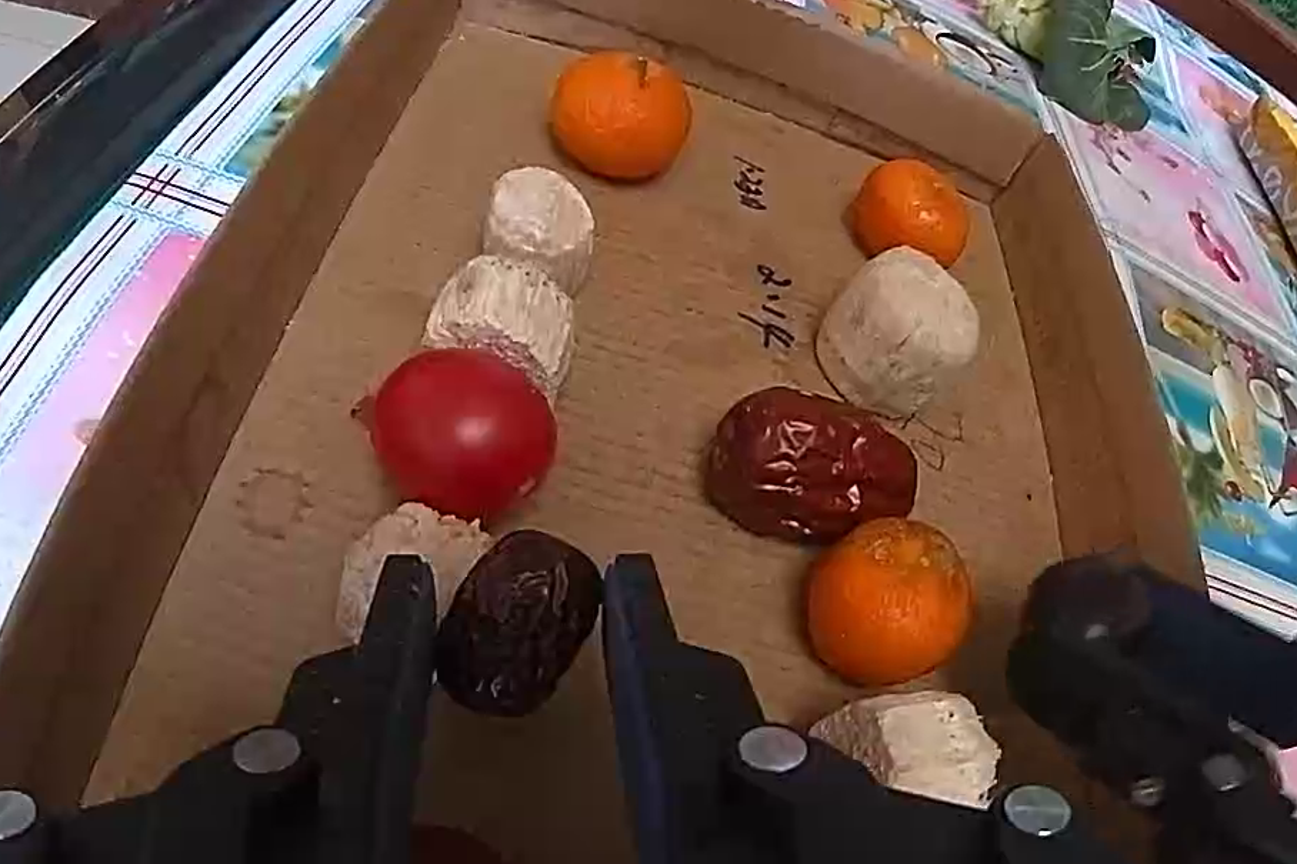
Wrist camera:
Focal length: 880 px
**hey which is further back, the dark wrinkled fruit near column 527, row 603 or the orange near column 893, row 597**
the orange

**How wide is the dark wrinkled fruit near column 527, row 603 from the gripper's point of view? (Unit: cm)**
1.8 centimetres

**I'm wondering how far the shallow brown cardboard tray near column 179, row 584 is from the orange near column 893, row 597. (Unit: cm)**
12.2 centimetres

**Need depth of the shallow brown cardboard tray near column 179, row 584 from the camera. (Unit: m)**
0.139 metres

